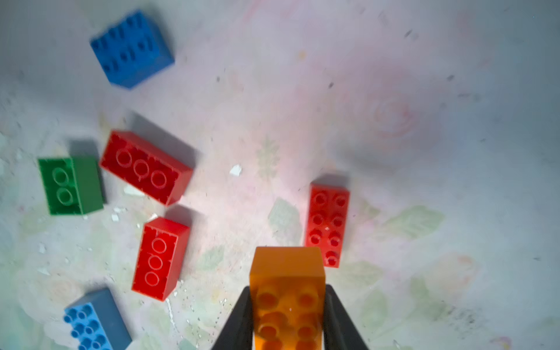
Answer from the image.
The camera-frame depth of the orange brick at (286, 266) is 8.3 centimetres.
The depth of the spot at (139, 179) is 16.0 centimetres.
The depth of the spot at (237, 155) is 17.5 centimetres.
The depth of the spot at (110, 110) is 17.4 centimetres.
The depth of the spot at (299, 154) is 17.2 centimetres.
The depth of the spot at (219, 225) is 18.6 centimetres.
